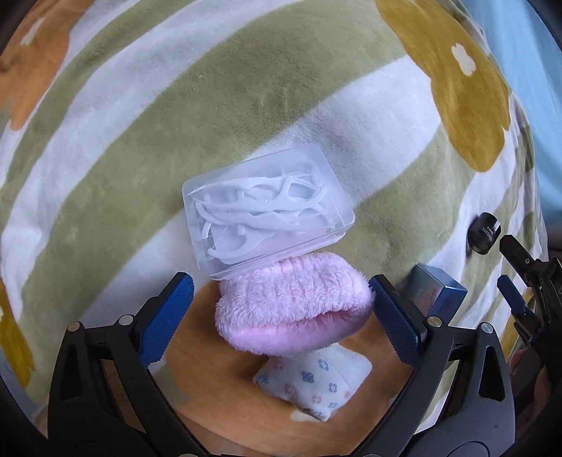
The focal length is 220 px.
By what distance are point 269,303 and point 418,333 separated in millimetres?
64

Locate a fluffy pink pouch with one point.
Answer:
[292,309]

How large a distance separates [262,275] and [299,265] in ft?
0.06

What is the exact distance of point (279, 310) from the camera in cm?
9.0

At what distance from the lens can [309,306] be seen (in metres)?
0.09

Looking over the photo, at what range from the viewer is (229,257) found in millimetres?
101

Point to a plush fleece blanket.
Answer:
[245, 88]

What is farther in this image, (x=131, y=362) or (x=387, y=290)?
(x=387, y=290)

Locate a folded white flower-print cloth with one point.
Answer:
(313,383)

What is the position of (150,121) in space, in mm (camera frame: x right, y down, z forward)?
(-80, -66, 108)

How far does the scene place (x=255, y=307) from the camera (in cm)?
9.0

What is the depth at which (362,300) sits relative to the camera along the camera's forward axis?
95 mm

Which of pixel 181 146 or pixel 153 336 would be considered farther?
pixel 181 146

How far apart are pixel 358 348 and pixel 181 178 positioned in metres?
0.17

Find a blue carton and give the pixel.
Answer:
[438,291]

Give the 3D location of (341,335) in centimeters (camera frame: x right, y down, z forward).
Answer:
(3.2, 5.6, 9.7)

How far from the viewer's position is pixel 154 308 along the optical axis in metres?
0.08

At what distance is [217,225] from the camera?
0.10 m

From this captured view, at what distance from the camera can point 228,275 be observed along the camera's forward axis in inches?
4.02

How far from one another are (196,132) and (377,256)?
144 mm
